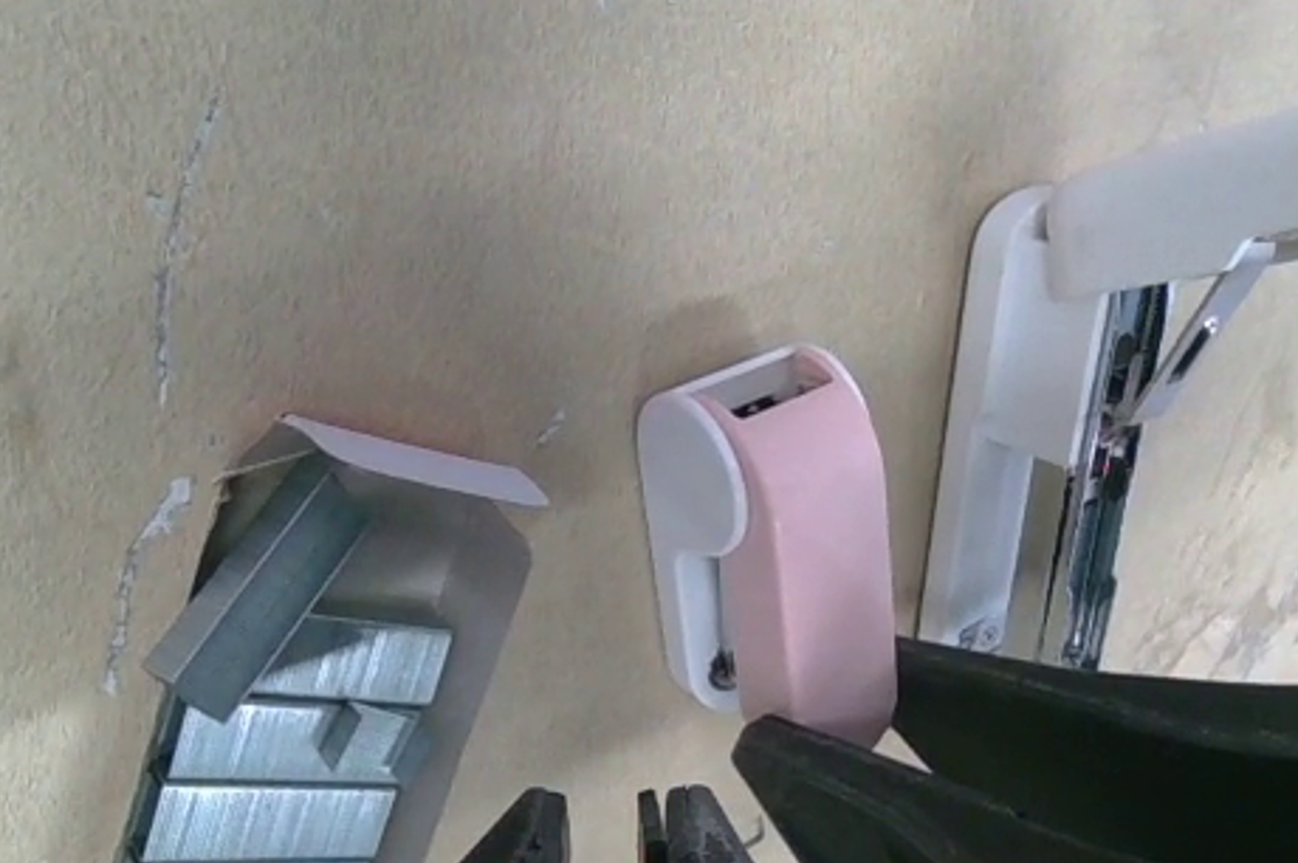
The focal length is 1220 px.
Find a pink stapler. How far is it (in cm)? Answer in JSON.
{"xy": [754, 441], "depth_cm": 17.0}
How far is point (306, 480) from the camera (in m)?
0.150
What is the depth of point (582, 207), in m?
0.169
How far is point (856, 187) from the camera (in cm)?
19.6
